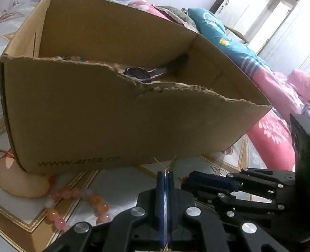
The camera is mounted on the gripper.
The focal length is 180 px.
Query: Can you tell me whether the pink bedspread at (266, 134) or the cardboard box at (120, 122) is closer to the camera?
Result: The cardboard box sits closer.
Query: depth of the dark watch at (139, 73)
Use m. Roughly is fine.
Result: The dark watch at (139, 73) sits about 0.30 m away.
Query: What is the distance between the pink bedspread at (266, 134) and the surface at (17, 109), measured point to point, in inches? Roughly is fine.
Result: The distance is about 18 in.
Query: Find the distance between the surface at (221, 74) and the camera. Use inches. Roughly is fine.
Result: It's about 12 in away.
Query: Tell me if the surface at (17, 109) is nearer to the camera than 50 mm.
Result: No.
